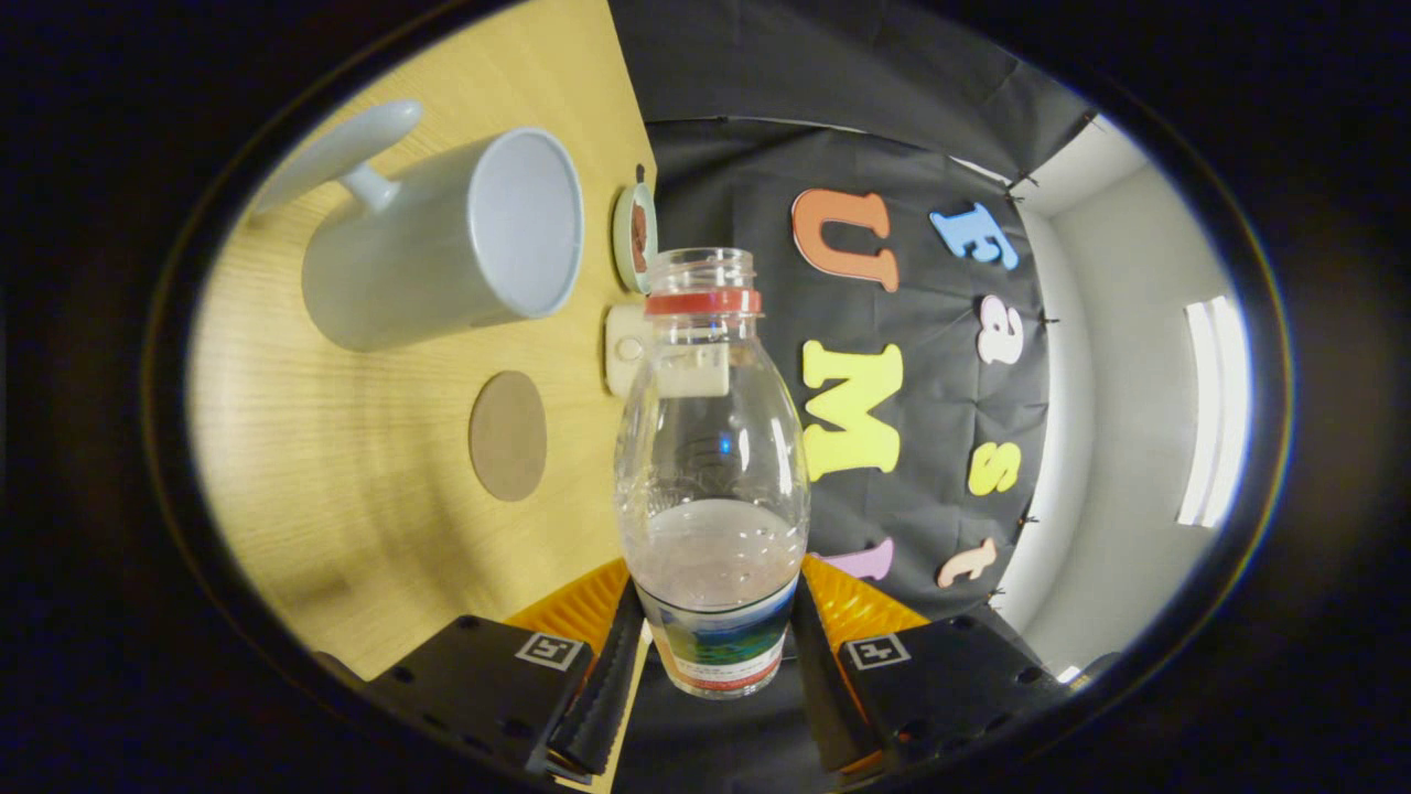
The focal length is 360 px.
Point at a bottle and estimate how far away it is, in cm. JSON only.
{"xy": [711, 463], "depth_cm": 9.0}
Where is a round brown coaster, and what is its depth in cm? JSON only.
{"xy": [508, 436], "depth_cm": 25.1}
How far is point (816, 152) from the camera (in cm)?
71.4
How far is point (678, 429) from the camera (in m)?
0.091
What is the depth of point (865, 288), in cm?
78.8
